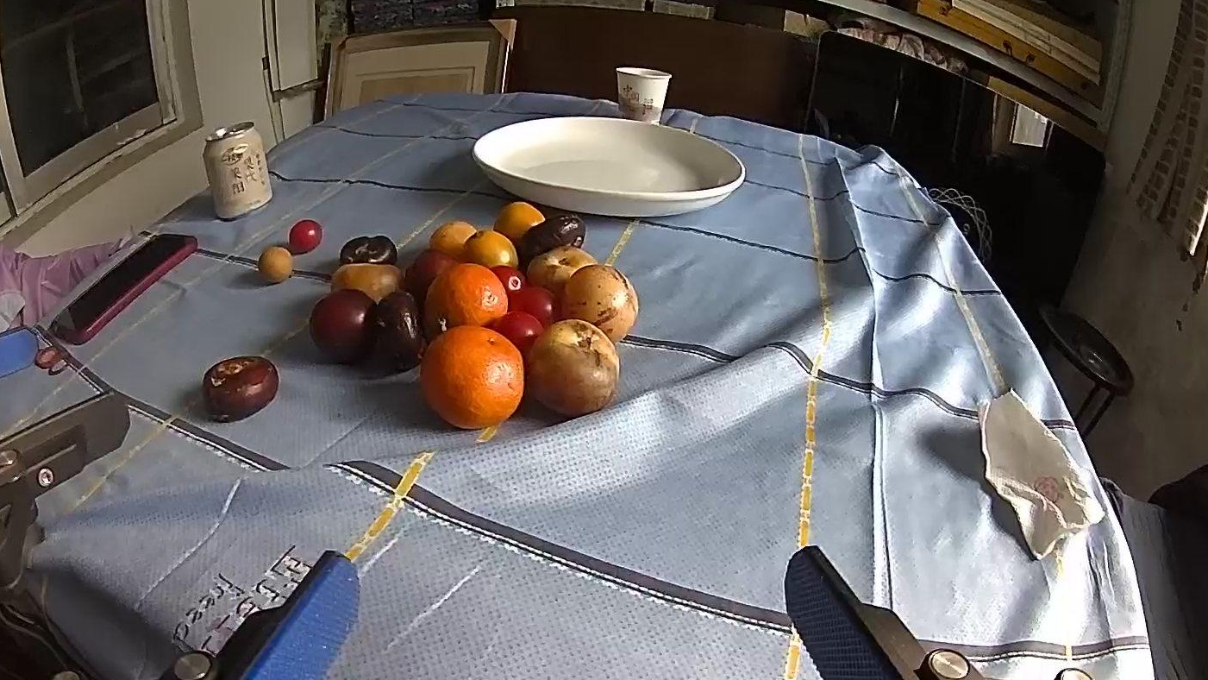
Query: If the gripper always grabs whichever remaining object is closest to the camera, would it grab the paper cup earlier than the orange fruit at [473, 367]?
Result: no
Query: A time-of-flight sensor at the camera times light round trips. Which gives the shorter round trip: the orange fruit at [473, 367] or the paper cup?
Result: the orange fruit
